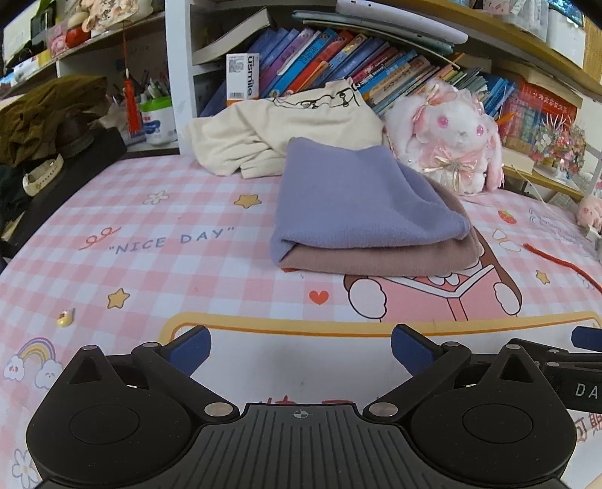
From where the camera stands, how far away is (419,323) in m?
0.219

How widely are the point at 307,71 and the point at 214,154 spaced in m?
0.239

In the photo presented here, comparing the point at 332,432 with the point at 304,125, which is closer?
the point at 332,432

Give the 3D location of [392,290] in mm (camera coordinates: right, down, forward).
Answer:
(83, 29, 246)

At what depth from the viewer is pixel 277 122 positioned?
0.420 meters

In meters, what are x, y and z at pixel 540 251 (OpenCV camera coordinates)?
(0.342, -0.010, 0.295)

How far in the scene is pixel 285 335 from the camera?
0.688ft

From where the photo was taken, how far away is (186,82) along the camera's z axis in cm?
38.8

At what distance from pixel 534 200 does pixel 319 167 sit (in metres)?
0.485

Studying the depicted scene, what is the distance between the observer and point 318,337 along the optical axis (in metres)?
0.209

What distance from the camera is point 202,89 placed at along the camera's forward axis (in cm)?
46.8

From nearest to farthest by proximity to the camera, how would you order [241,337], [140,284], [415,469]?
[415,469] < [241,337] < [140,284]

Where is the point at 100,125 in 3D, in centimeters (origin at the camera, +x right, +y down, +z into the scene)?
(-47.7, -31.4, 48.1)

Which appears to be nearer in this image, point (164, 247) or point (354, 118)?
point (164, 247)

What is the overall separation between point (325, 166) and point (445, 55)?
0.349 meters

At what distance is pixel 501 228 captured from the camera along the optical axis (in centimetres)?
33.8

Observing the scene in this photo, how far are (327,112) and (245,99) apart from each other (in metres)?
0.146

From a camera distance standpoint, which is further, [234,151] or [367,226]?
[234,151]

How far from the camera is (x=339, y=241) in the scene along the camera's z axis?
0.233 meters

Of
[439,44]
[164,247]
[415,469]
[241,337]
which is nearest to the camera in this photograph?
[415,469]

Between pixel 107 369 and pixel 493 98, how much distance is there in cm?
67.8

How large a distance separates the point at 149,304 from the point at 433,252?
266mm

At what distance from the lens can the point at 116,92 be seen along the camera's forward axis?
56.2 cm
